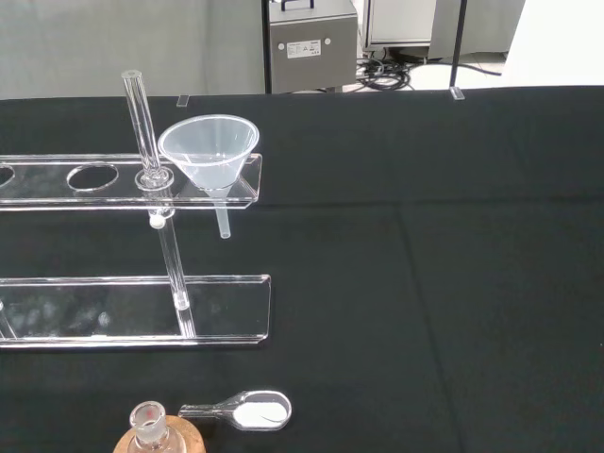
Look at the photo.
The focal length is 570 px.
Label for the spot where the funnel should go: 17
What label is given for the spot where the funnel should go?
The funnel should go to the spot labelled 17.
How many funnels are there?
Just one
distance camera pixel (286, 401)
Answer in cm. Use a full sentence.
The distance from the camera to pixel (286, 401) is 55.6 cm.
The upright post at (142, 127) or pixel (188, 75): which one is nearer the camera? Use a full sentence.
Between pixel (188, 75) and the upright post at (142, 127), the nearer to the camera turns out to be the upright post at (142, 127).
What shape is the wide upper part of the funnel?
Conical, with a round rim
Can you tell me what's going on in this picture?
A clear rack holding a plastic funnel and a glass tube-like piece stands on a black-covered surface, with a small glass vessel and a clear scoop-like dish of white material nearby.
